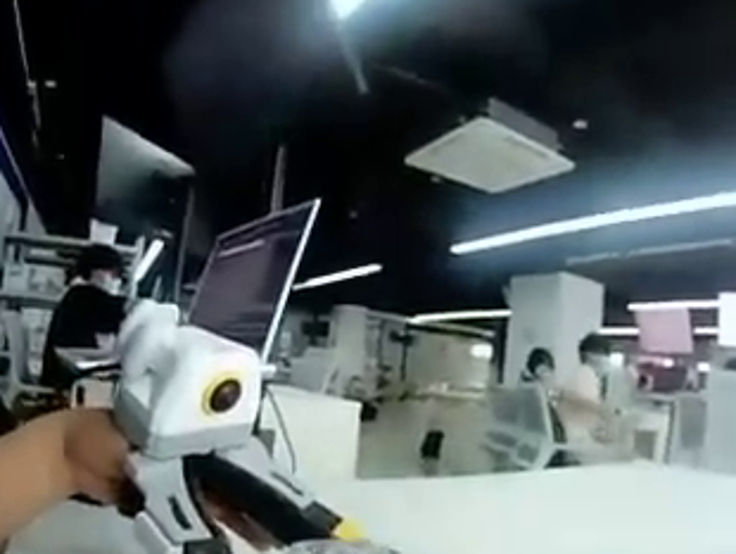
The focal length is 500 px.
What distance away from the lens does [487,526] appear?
495 mm

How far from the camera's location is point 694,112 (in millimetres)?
2707

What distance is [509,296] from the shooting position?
18.883 feet

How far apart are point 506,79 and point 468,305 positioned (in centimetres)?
324.0

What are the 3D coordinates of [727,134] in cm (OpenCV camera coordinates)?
(250.7, -109.7, 277.9)

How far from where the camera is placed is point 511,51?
265.7 cm

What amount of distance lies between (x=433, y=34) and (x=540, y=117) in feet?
3.439

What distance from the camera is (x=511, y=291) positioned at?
18.767 ft

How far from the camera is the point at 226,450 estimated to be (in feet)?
0.950

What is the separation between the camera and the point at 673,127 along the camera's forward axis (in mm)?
2924

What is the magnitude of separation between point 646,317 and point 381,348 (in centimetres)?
287.3

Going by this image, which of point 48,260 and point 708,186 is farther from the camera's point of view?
point 48,260

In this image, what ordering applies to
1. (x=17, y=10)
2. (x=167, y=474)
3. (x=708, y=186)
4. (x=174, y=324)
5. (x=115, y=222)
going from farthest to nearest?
(x=708, y=186)
(x=17, y=10)
(x=115, y=222)
(x=174, y=324)
(x=167, y=474)

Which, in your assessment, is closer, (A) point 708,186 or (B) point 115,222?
(B) point 115,222

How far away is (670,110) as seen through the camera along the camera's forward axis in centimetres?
278.1

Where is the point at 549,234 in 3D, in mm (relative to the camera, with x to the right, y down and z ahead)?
(1787, -456, 4749)

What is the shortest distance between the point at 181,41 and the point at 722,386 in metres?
1.602

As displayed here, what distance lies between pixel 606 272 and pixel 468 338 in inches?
70.44

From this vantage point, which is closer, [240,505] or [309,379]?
[240,505]

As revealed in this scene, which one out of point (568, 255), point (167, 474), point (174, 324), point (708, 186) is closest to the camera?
point (167, 474)

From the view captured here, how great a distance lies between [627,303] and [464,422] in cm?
228.5

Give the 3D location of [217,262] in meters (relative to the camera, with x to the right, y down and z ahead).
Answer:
(-0.277, -0.031, 0.905)

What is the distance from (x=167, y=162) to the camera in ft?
5.321
